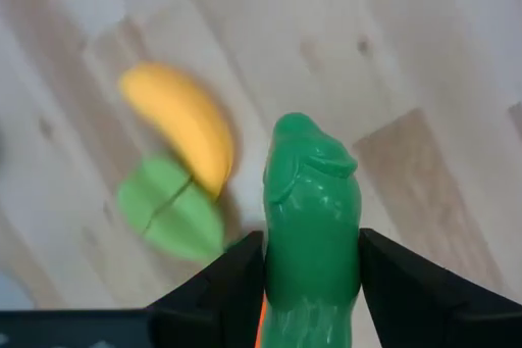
Query: Suppose a camera move to centre the yellow banana is too small. Which side of centre will the yellow banana still be on, right or left?
Result: left
Query: Suppose a tracker confused the two and placed the green pea pod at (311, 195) at the yellow banana's location. In the image, is its error toward the right or left?
Result: left
Query: Which wording, closer to or farther from, turns 'the yellow banana is ___ the lens than the green pea pod' into a correct statement?
Result: farther from
Query: Which wording, farther from or closer to, turns 'the yellow banana is ___ the lens than the green pea pod' into an incorrect statement?
Result: closer to
Query: Reading the image line by line, starting at the top like a page of text, which of the green pea pod or the yellow banana comes later?
Result: the green pea pod
